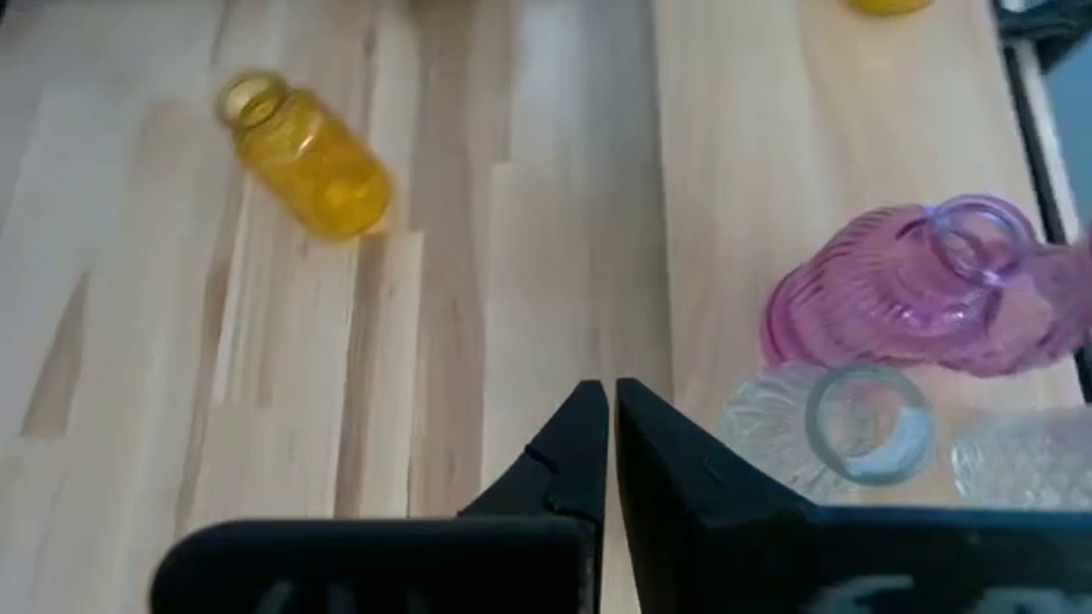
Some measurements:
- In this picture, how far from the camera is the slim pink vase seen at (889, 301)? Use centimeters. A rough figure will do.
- 20 cm
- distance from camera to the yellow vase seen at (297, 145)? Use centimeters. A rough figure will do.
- 29 cm
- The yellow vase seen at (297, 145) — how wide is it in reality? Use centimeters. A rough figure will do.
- 5 cm
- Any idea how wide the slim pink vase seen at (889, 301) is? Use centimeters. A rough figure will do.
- 6 cm
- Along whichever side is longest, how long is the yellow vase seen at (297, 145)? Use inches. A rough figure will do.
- 4 in
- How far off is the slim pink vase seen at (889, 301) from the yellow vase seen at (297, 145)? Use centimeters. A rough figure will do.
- 28 cm
